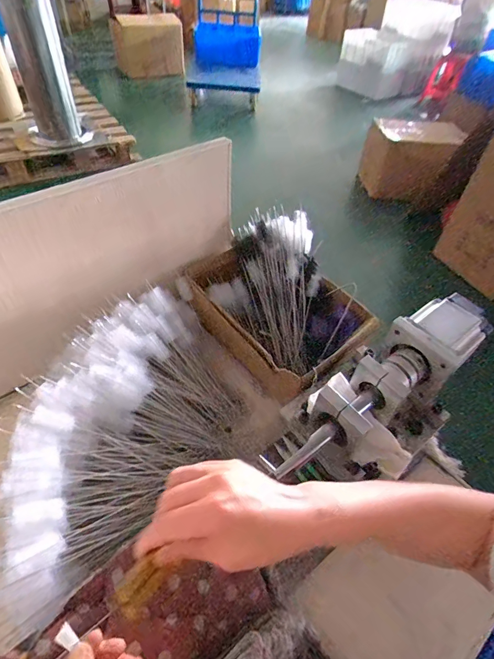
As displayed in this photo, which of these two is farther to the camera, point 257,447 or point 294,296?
point 294,296

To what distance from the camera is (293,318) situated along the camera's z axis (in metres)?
0.625

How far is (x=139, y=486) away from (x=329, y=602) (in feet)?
0.794

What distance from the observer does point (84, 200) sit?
0.499m

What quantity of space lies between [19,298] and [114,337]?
141 mm

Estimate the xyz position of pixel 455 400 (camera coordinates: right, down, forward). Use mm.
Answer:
(253, 85, 460)

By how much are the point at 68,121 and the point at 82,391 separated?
2.575m

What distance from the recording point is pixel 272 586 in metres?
0.404

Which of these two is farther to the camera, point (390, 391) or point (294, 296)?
point (294, 296)

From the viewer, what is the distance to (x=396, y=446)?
0.438m

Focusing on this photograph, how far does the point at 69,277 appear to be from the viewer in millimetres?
530

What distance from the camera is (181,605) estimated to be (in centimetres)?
37.0

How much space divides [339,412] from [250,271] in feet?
1.086

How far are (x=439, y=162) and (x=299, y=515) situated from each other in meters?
2.032

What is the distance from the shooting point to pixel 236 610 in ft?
1.248

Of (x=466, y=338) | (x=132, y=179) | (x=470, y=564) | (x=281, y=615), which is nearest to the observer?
(x=470, y=564)

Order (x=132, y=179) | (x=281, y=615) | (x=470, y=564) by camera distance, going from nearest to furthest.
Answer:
(x=470, y=564)
(x=281, y=615)
(x=132, y=179)

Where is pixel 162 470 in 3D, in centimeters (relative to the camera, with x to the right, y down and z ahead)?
(-10.1, 16.9, 45.7)

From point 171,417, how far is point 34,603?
0.225m

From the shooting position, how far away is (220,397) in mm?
559

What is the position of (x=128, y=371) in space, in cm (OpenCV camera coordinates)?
(-14.1, 5.0, 45.2)

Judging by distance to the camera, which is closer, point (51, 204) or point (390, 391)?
point (390, 391)

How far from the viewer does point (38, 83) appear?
227.1cm
